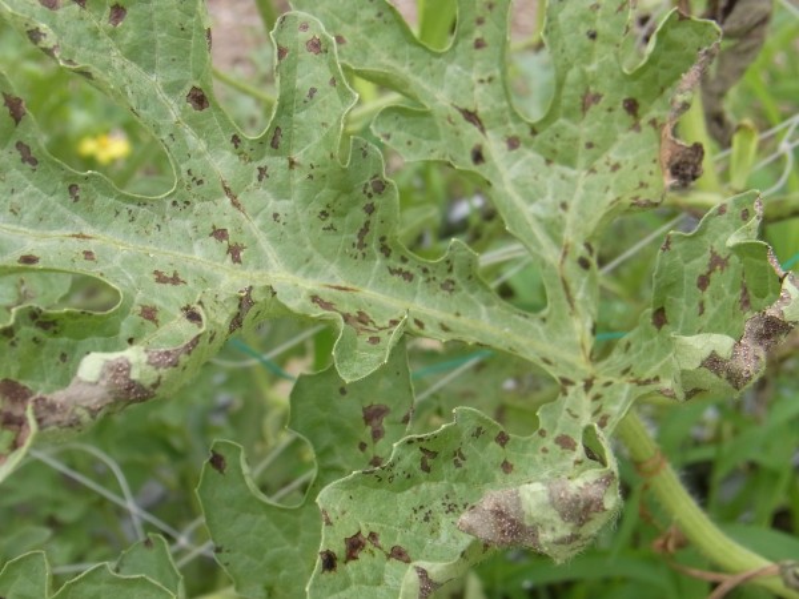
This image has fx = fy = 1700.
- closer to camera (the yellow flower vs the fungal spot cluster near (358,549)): The fungal spot cluster
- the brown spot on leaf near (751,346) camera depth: 34 cm
